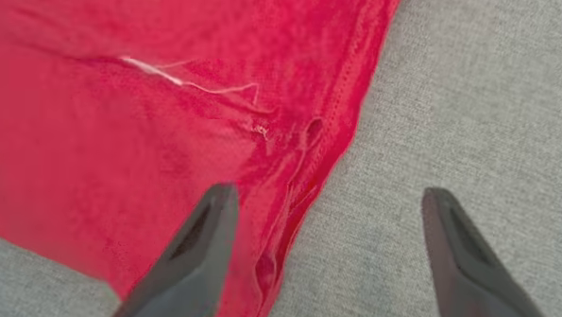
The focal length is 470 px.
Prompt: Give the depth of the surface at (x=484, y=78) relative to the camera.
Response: About 7.5 inches.

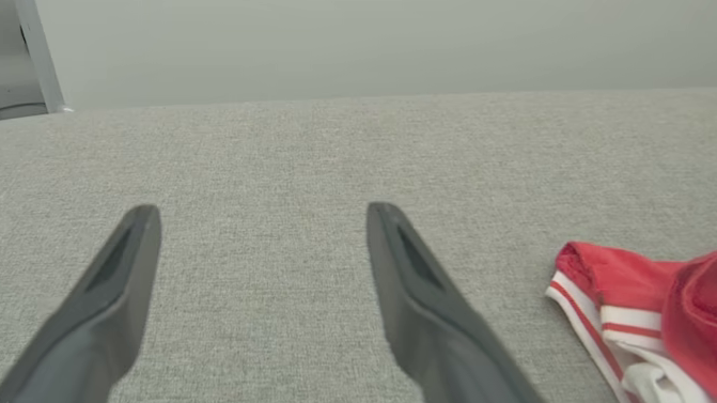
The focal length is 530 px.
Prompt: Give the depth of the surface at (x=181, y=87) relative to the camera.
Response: About 26.7 inches.

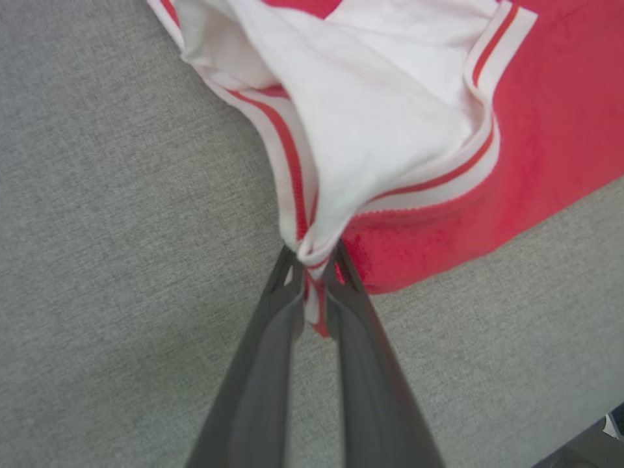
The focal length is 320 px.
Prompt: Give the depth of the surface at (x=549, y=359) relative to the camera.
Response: About 6.3 inches.

